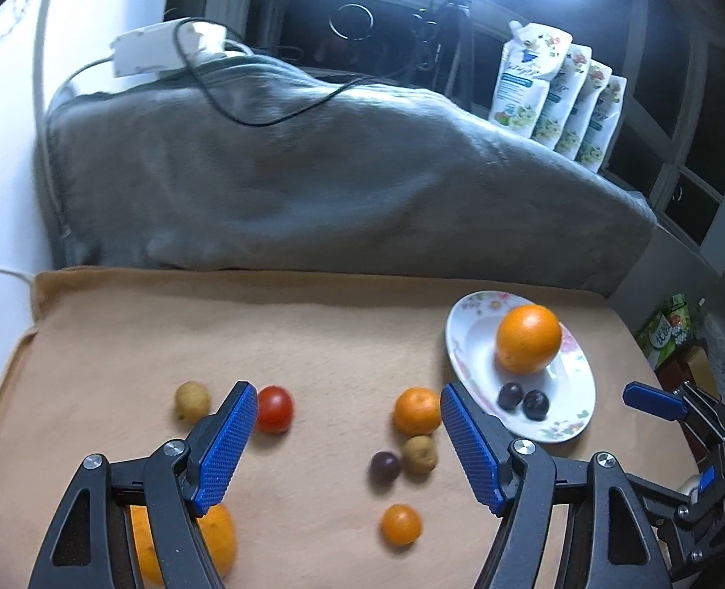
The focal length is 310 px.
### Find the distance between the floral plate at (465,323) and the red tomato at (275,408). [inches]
Somewhere around 7.5 in.

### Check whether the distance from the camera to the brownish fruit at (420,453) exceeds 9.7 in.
No.

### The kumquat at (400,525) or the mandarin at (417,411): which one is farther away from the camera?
The mandarin.

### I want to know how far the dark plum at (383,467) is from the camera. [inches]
6.9 in, roughly.

